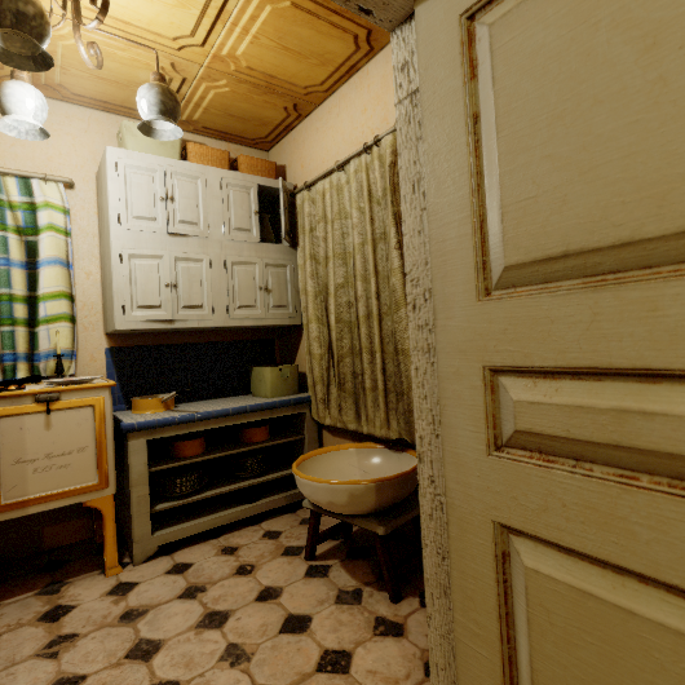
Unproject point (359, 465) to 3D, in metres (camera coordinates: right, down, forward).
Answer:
(0.11, 0.74, 2.51)

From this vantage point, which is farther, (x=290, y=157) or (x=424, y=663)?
(x=290, y=157)

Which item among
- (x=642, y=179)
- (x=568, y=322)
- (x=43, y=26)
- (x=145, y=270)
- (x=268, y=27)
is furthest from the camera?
(x=145, y=270)

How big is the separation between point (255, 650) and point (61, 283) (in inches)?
93.0

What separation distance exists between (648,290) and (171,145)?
2.98 meters

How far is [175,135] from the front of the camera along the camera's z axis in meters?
2.08

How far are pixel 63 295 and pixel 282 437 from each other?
1.72 metres

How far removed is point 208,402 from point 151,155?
1707 mm

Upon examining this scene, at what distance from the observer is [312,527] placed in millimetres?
2291

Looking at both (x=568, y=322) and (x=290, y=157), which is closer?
(x=568, y=322)

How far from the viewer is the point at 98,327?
287 cm

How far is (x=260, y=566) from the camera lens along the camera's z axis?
2.31m

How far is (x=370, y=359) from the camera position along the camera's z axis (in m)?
2.52

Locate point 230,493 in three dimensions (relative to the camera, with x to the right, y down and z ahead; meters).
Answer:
(-0.80, 1.07, 3.01)

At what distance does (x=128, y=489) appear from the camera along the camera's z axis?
7.99 feet

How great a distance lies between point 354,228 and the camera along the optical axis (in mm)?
2541

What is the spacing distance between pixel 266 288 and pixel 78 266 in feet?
4.11

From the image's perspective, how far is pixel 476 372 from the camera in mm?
996

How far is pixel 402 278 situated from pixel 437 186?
1.12 metres

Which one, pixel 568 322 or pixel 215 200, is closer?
pixel 568 322

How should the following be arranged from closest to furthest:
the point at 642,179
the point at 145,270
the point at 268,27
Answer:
1. the point at 642,179
2. the point at 268,27
3. the point at 145,270

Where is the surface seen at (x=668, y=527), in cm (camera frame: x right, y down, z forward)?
(55, 31, 70)

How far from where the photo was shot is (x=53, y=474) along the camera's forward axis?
2183 mm
